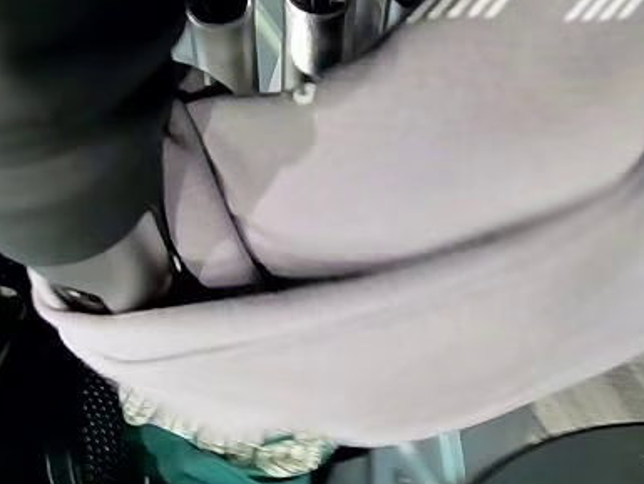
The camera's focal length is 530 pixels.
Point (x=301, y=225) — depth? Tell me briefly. Close to 8.6 cm.
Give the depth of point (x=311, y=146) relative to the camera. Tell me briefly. 8.4 cm or so.
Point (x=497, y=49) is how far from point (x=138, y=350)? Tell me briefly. Around 7.6 cm.
